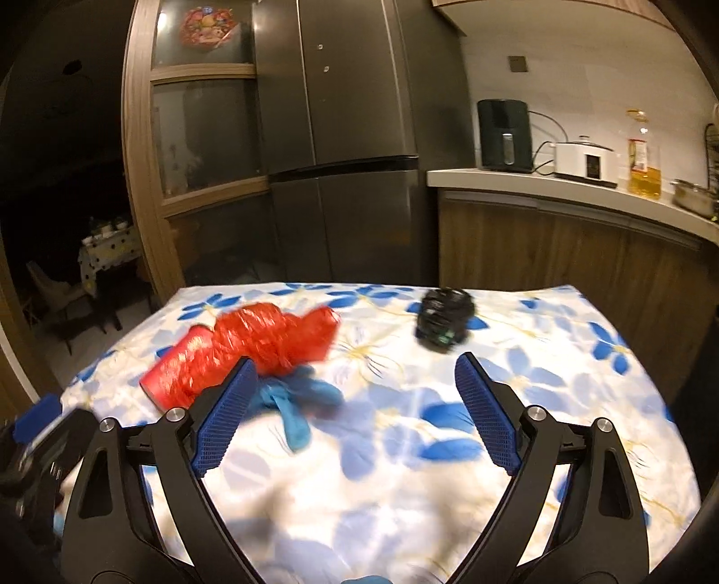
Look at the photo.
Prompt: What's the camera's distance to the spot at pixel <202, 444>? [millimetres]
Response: The camera is 60 millimetres from the spot at pixel <202, 444>.

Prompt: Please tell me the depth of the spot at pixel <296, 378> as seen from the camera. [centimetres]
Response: Approximately 21.9 centimetres.

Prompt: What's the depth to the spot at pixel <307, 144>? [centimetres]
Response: Roughly 87.8 centimetres from the viewpoint.

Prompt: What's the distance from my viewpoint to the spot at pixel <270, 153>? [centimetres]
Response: It's roughly 104.3 centimetres from the lens.

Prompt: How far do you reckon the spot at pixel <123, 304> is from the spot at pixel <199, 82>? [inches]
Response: Around 84.7 inches, point to point.

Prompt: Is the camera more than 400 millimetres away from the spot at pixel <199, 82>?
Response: yes

